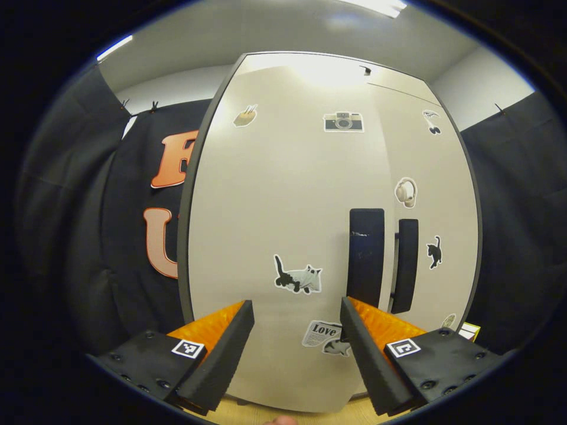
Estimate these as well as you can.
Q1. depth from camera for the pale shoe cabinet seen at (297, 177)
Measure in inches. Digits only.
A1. 9.2

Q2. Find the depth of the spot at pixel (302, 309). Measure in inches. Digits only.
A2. 7.8

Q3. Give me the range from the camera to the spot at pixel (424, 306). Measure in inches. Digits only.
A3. 7.6

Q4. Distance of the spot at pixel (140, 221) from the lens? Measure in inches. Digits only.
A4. 26.0

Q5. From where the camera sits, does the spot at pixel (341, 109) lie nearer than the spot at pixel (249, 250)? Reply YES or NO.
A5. NO

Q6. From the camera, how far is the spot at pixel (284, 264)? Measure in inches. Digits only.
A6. 8.4

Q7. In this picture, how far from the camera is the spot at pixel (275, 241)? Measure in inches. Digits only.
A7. 8.7

